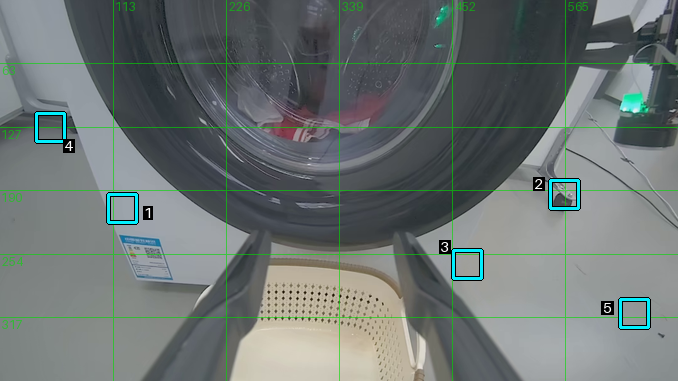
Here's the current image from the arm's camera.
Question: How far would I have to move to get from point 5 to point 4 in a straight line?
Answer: About 184.6 cm

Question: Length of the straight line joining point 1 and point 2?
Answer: About 124.9 cm

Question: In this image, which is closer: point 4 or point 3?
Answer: Point 3

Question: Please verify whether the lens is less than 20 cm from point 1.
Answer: No

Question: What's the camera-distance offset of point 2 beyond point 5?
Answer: About 35.3 cm

